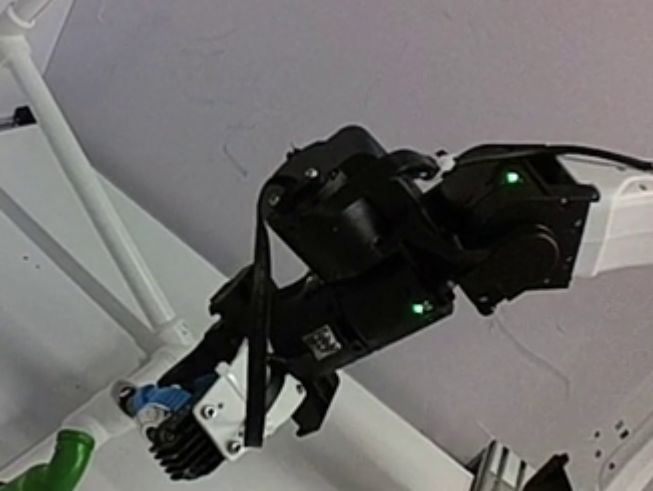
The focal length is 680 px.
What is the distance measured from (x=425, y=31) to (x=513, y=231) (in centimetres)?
38.8

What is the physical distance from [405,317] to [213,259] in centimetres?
49.7

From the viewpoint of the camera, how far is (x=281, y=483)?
23.00 inches

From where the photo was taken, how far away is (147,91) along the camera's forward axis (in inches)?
31.91

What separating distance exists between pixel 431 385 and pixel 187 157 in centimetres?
40.1

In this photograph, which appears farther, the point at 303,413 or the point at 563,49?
the point at 563,49

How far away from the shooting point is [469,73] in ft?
2.217

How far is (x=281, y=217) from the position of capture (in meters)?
0.343

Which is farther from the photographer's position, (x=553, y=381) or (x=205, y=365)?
(x=553, y=381)

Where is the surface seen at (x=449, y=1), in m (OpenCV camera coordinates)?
(0.132, -0.245, 0.661)

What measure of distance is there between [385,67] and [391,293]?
394 millimetres

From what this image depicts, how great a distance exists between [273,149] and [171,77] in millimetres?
159

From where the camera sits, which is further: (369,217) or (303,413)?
(303,413)

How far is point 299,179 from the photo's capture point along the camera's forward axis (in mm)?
346

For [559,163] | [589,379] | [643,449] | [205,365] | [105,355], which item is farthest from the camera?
[589,379]

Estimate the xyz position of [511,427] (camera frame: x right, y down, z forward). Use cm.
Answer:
(22.1, 21.1, 76.5)

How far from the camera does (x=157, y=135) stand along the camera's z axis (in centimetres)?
82.2

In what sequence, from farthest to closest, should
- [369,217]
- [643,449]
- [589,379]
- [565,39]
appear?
[589,379], [565,39], [643,449], [369,217]

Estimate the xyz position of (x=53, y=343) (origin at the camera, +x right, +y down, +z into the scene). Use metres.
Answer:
(-0.238, 0.089, 0.562)

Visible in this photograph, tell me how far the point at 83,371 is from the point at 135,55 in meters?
0.430

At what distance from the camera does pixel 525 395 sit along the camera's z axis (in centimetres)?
74.9

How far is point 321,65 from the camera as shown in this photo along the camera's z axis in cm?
72.8

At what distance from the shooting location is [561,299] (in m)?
0.707
